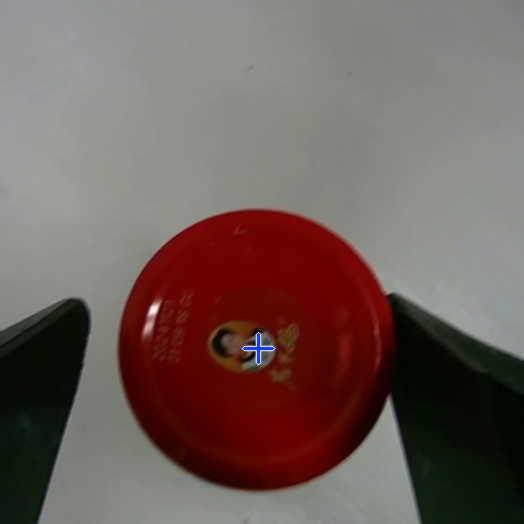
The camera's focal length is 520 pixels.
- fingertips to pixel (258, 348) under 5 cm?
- yes
